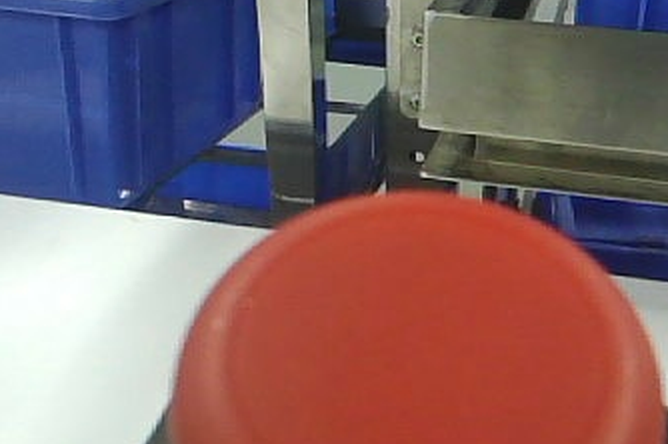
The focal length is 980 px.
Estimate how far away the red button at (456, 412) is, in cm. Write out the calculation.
Actual size ≈ 3.7 cm
Opposite edges: (173, 412), (663, 412)
Apparent size = 663 - 173 = 490 px
Distance from the camera = focal length · actual size / apparent size = 980 · 3.7 / 490 = 7.4 cm
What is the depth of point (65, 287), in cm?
62.2
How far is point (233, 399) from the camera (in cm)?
7.3
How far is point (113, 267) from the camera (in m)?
0.637
